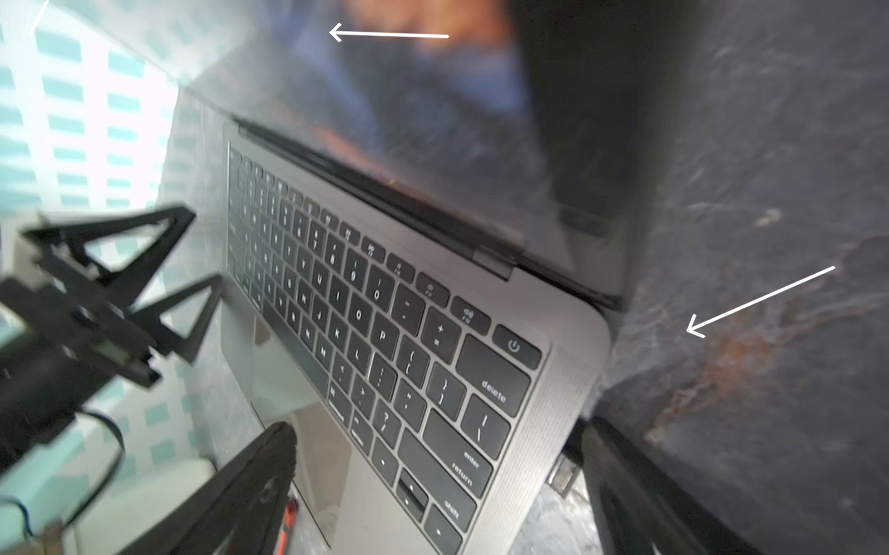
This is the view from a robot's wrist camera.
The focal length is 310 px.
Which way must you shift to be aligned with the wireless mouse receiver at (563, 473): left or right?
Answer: right
